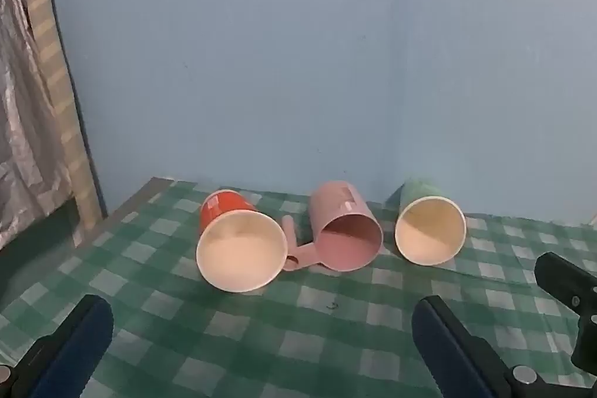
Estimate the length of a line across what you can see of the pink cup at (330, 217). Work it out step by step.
Physical span ≈ 10.6 cm
Edges: (328, 182), (334, 270)
Span in the image = √((334 - 328)² + (270 - 182)²) = 88 px
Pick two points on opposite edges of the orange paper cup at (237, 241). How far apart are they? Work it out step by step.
Physical span ≈ 8.7 cm
Edges: (208, 282), (260, 212)
Span in the image = √((260 - 208)² + (282 - 212)²) = 87 px
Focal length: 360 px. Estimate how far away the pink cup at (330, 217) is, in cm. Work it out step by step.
Depth = focal length · physical span / span in the image = 360 · 10.6 / 88 = 43.4 cm
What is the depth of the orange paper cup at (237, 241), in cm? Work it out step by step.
Depth = focal length · physical span / span in the image = 360 · 8.7 / 87 = 36.0 cm
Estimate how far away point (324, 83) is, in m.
0.480
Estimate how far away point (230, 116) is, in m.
0.531
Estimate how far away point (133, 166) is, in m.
0.611
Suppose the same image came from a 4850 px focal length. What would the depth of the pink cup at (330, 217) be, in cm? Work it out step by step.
Depth = focal length · physical span / span in the image = 4850 · 10.6 / 88 = 584.2 cm
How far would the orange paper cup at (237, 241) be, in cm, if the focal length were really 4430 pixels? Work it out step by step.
Depth = focal length · physical span / span in the image = 4430 · 8.7 / 87 = 443.0 cm
